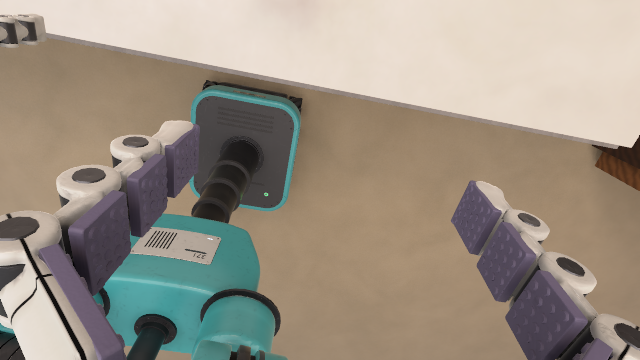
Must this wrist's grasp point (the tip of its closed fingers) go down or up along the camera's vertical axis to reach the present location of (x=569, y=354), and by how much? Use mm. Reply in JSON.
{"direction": "down", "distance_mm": 49}

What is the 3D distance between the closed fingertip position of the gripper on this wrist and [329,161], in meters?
1.674

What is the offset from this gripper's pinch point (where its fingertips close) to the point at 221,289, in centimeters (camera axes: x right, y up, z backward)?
(-21.2, -23.2, -56.6)

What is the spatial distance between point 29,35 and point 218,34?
59.6 cm

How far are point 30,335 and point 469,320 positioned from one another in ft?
8.878

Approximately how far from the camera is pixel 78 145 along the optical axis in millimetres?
1776

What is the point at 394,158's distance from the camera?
5.950ft

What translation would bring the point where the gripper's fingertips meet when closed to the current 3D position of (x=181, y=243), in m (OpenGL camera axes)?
(-0.329, -0.151, -0.647)

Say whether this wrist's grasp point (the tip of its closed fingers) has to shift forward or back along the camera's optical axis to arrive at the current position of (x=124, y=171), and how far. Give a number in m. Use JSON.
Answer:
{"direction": "back", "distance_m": 0.049}

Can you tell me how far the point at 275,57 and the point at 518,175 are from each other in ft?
5.162

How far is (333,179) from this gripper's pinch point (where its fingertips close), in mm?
1720

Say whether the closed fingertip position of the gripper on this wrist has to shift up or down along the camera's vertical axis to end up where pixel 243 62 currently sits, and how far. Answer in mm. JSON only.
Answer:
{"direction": "up", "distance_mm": 304}

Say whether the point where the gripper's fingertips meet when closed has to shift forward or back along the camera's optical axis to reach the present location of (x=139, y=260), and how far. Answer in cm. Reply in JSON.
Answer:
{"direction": "forward", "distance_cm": 57.9}

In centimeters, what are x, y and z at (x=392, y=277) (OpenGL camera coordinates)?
(46.4, -62.4, -218.1)

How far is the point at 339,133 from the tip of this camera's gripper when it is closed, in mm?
1621

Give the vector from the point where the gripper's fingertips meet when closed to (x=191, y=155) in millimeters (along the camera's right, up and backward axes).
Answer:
(-57, 8, 13)

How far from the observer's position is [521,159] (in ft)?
5.966

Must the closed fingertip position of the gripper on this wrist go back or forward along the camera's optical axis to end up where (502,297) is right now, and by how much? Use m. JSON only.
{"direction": "back", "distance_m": 0.034}

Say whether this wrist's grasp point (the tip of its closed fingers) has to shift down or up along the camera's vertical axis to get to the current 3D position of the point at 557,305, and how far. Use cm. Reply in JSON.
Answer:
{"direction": "down", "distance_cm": 3.6}

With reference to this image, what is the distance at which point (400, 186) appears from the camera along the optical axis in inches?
74.35
